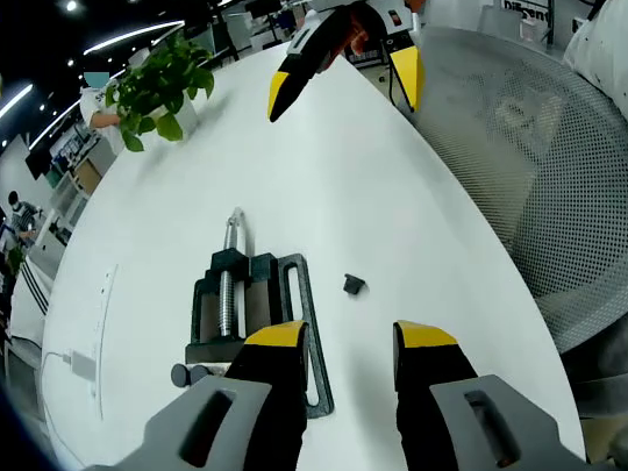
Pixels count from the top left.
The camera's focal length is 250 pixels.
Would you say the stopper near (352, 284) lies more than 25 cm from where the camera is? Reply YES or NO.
NO
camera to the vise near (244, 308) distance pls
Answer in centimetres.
20.2 cm
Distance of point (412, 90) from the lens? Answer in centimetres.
13.3 cm
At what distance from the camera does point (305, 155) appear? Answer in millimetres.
353 mm
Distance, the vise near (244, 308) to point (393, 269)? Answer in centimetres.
13.5 cm
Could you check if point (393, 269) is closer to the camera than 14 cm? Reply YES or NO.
NO
